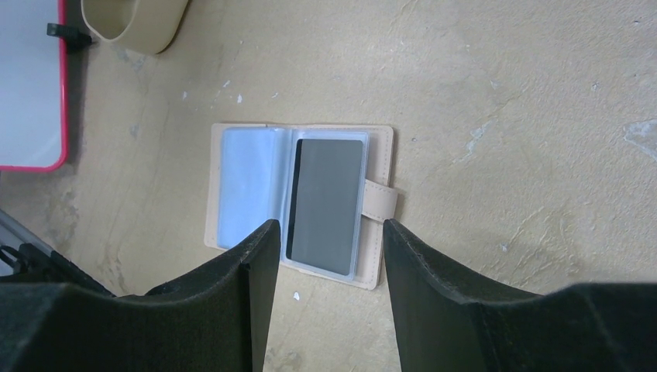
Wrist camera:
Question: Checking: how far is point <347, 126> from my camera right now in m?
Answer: 0.227 m.

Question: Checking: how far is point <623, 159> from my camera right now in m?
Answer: 0.158 m.

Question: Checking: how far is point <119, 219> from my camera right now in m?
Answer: 0.361 m.

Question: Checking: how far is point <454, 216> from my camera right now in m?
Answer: 0.194 m.

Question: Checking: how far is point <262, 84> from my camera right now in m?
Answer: 0.266 m.

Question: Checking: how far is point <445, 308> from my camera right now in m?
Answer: 0.067 m.

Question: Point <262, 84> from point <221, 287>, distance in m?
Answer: 0.221 m.

